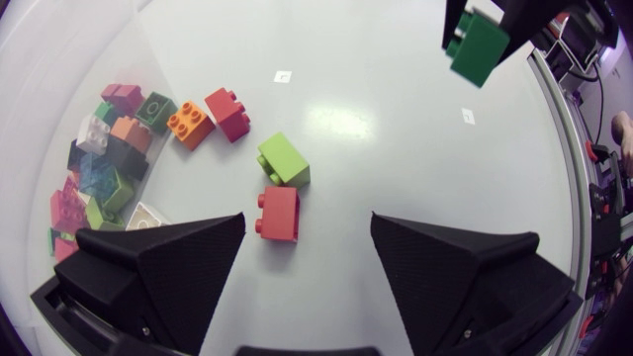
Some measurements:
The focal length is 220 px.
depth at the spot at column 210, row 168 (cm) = 17.3
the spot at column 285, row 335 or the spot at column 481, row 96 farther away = spot at column 481, row 96
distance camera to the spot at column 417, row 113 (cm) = 18.7
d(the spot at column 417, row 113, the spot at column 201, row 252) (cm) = 19.9
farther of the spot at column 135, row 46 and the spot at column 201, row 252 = spot at column 135, row 46
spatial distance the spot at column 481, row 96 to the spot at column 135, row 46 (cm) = 33.9
